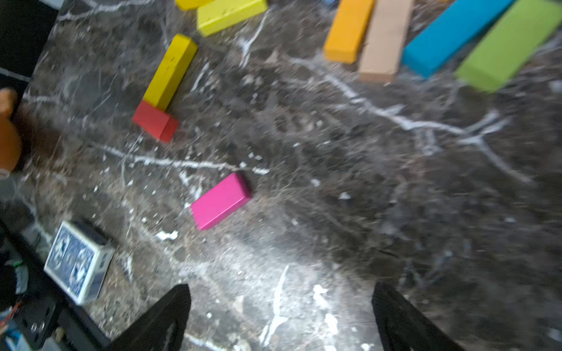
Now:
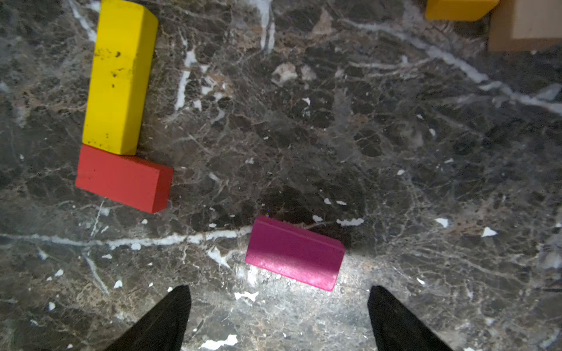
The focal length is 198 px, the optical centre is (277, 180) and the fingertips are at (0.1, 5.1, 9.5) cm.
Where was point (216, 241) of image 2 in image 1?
[186, 168]
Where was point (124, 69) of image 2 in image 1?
[172, 66]
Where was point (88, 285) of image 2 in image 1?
[116, 180]
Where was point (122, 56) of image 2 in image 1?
[173, 60]
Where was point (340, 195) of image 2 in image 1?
[259, 152]
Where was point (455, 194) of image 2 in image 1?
[326, 165]
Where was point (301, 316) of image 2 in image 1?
[217, 228]
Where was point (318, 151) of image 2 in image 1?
[253, 124]
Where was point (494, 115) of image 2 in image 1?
[358, 119]
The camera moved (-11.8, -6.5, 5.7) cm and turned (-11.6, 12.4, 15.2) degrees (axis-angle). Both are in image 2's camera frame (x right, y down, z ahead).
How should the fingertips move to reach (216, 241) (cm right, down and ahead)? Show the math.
Match in image 1: (186, 168)
Lens distortion: small
Without the rotation = (186, 168) rotated by (11.6, -12.4, -15.2) degrees = (119, 158)
Disparity in x = 119 - 216 = -97 px
Pixels from centre = 119 - 277 = -158 px
Depth = (focal length * move right - pixels from centre * move ahead) / disparity = (198 * (-11.8) - (-158) * 5.7) / (-97) = (-2336.4 - (-900.6)) / (-97) = -1435.8 / (-97) = 14.8 cm
Right of the camera: about -4.6 cm
Down from the camera: about 4.3 cm
Offset = (right, down, depth) - fingertips = (-4.6, 4.3, 14.8) - (0.1, 5.1, 9.5) = (-4.7, -0.8, 5.3) cm
Would closing now pinch that exact spot? no
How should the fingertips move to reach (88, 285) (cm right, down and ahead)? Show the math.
Match in image 1: (116, 180)
Lens distortion: small, but non-square pixels can throw off triangulation
Depth: about 16.3 cm
Right of the camera: about -15.7 cm
Down from the camera: about 8.1 cm
Offset = (right, down, depth) - fingertips = (-15.7, 8.1, 16.3) - (0.1, 5.1, 9.5) = (-15.8, 3.0, 6.8) cm
Would closing now pinch that exact spot? no
